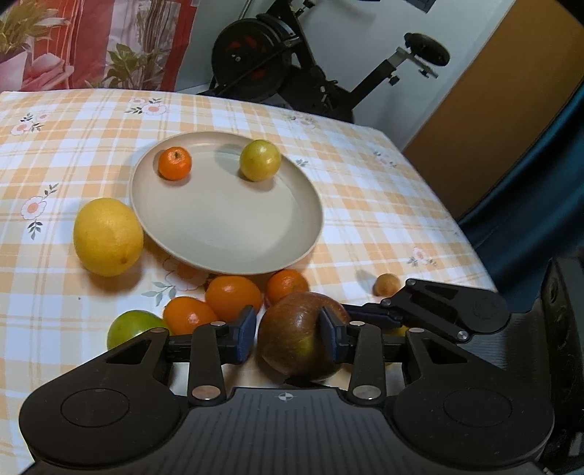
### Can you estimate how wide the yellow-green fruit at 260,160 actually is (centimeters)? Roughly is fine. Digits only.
5

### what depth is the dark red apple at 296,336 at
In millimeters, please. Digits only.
144

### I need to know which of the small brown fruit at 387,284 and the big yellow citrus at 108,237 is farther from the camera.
small brown fruit

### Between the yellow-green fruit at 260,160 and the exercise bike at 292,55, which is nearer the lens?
yellow-green fruit

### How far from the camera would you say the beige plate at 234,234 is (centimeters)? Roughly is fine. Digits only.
26

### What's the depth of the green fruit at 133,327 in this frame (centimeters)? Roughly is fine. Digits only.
14

